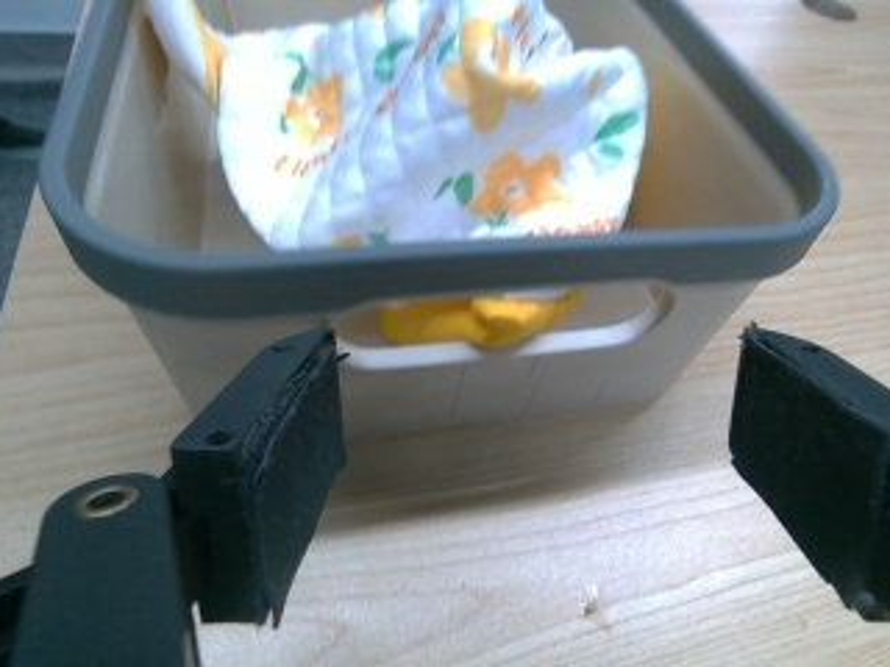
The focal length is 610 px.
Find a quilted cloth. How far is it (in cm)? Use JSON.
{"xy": [424, 123], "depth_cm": 15.1}
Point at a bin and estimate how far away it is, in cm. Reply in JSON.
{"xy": [735, 187], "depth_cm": 19.6}
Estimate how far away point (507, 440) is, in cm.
20.2
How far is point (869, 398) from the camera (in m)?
0.076
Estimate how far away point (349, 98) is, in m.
0.186
